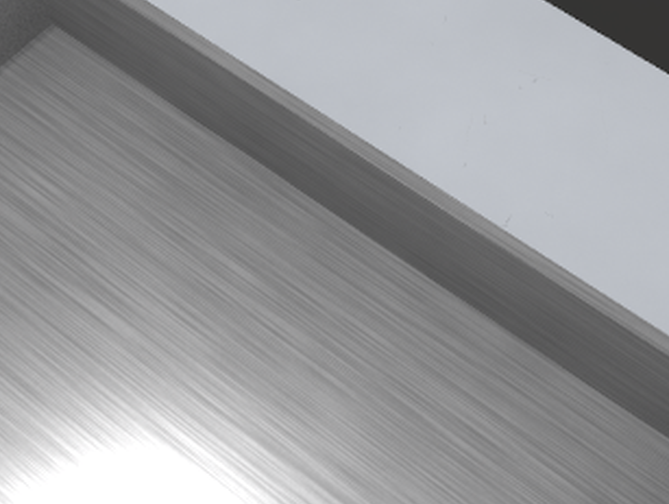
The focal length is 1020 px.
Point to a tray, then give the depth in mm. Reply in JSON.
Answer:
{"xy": [181, 437], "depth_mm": 246}

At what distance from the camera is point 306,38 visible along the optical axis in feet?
1.055

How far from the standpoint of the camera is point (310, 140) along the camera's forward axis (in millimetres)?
268

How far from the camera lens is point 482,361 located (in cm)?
26.6

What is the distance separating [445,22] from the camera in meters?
0.330

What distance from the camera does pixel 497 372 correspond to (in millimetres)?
265

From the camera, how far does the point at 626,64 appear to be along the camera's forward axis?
1.075 feet
